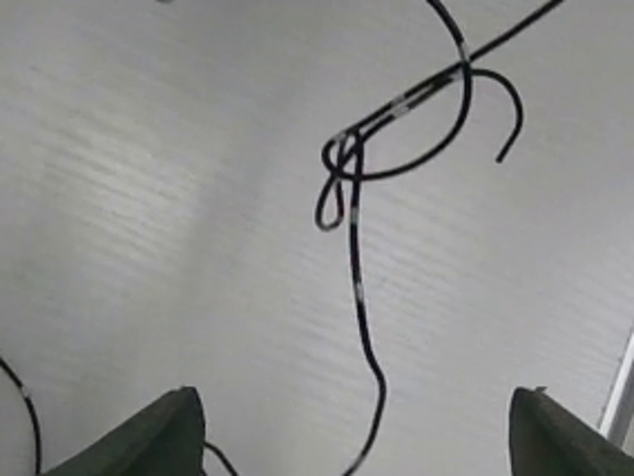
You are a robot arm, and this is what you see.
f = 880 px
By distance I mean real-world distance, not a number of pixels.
> Tell me how far it is between pixel x=501, y=307 and pixel x=83, y=5.
15.3 cm
> Estimate how far from the lens pixel x=181, y=86 is.
25.1 cm
> Give the 3D distance separating pixel x=181, y=86 and pixel x=139, y=128.
1.7 cm
> Distance from camera to pixel x=139, y=128: does it exceed 40 cm? Yes or no?
No
> Depth to pixel x=556, y=148, please.
28.8 cm
> what is distance of pixel x=190, y=414 to the camera
14.1 cm
> Estimate depth: pixel x=83, y=5.
24.4 cm
